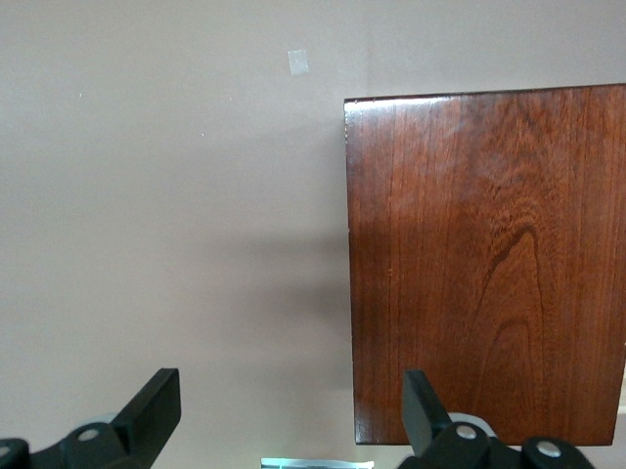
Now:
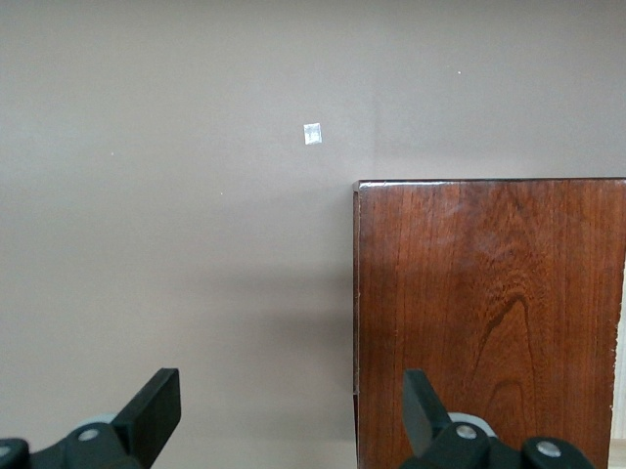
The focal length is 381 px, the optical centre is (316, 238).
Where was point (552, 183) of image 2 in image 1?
[570, 92]
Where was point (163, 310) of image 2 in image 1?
[151, 262]
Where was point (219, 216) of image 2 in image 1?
[202, 160]
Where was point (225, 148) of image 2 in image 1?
[203, 83]
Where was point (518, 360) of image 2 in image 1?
[526, 297]
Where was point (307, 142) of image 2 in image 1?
[293, 71]
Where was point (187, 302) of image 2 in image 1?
[175, 253]
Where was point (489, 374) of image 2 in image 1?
[493, 314]
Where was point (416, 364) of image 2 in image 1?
[413, 306]
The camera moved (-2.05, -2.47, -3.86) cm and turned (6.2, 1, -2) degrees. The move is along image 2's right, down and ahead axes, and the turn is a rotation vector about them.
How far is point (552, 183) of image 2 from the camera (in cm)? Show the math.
Match in image 1: (570, 92)
Lens distortion: small
With the camera's turn undone = (570, 92) rotated by (-6.2, -1, 2) degrees = (556, 147)
Disparity in y = 147 − 183 = -36 px
Pixels from centre = 147 − 238 = -91 px
Depth = (focal length × move down − pixels from centre × move ahead) / disparity = (381 × (-2.47) − (-91) × (-3.86)) / (-36) = (-941.07 − 351.26) / (-36) = -1292.33 / (-36) = 35.9 cm
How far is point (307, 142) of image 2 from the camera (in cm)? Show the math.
Match in image 1: (293, 71)
Lens distortion: small
With the camera's turn undone = (293, 71) rotated by (-6.2, -1, 2) degrees = (292, 117)
Disparity in y = 117 − 142 = -25 px
Pixels from centre = 117 − 238 = -121 px
Depth = (focal length × move down − pixels from centre × move ahead) / disparity = (381 × (-2.47) − (-121) × (-3.86)) / (-25) = (-941.07 − 467.06) / (-25) = -1408.13 / (-25) = 56.3 cm
